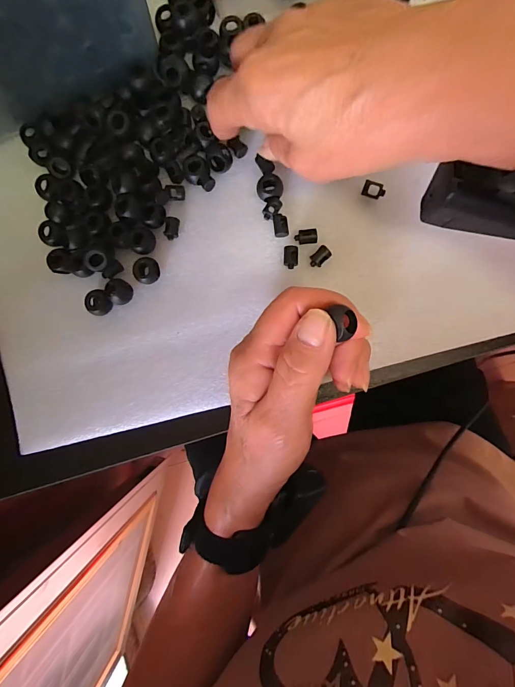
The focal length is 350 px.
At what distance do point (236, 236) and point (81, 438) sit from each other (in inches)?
6.98

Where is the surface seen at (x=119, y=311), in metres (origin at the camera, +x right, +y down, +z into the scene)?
(-0.096, -0.022, 0.243)

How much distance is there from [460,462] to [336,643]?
228 millimetres

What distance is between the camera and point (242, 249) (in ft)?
0.79

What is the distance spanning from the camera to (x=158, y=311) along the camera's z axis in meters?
0.24

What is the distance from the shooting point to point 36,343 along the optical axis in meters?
0.24

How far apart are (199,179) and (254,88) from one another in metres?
0.09

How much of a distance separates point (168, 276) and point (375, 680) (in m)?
0.26

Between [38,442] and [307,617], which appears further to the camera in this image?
[38,442]

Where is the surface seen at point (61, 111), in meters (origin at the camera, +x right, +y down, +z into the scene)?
(-0.131, -0.154, 0.233)

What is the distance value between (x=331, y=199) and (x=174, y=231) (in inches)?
4.29

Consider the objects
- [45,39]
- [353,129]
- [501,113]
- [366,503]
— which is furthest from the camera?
[366,503]

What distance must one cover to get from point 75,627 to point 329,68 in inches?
30.60

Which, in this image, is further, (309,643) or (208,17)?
(208,17)

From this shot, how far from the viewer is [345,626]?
8.16 inches

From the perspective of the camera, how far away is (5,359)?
24.7 cm

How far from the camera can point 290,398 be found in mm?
159

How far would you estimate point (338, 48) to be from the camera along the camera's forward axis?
0.14 meters

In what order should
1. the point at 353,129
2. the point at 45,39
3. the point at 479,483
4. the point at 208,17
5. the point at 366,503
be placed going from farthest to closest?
the point at 479,483 → the point at 366,503 → the point at 208,17 → the point at 45,39 → the point at 353,129

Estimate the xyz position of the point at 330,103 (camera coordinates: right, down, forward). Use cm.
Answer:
(2.9, -9.8, 14.2)

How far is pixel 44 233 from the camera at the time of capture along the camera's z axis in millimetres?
240

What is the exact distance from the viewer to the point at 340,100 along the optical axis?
0.457ft

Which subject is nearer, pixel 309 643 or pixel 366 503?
pixel 309 643
